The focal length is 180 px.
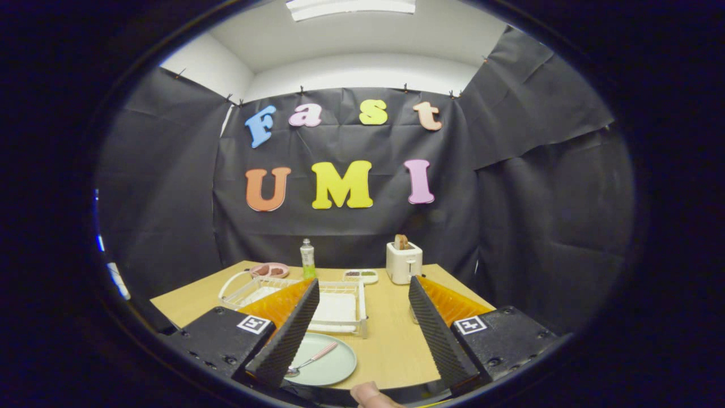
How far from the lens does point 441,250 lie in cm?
103.7

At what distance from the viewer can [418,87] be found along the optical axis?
3.478ft

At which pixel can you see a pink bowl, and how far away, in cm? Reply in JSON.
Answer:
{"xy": [271, 270], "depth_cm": 76.4}

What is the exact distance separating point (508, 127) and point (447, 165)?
51.2cm

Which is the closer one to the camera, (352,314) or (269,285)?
(352,314)

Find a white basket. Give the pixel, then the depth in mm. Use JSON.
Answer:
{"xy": [249, 286], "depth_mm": 461}

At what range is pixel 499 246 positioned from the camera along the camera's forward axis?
2.629 feet

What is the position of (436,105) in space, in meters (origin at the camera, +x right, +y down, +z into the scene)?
(0.506, -0.864, 1.055)

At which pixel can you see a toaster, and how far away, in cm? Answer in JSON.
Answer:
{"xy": [403, 262], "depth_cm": 67.0}

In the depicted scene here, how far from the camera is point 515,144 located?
2.030 feet

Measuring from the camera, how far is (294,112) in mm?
1008

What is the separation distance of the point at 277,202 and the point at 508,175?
130.1 cm

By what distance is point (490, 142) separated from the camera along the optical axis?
32.26 inches

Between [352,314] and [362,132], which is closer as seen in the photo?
[352,314]

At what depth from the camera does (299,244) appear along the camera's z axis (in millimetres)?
984

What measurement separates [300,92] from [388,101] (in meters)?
0.655

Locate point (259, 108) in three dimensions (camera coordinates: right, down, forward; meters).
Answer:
(-0.816, -0.864, 0.976)

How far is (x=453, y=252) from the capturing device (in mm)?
1029

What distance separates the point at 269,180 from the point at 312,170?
283 mm

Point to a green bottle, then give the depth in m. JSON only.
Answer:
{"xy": [307, 258], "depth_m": 0.739}

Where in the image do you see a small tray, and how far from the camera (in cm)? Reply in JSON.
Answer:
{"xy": [361, 275], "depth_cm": 77.1}

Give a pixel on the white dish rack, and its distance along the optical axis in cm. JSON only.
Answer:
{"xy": [340, 309], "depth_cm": 47.0}

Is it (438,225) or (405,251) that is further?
(438,225)
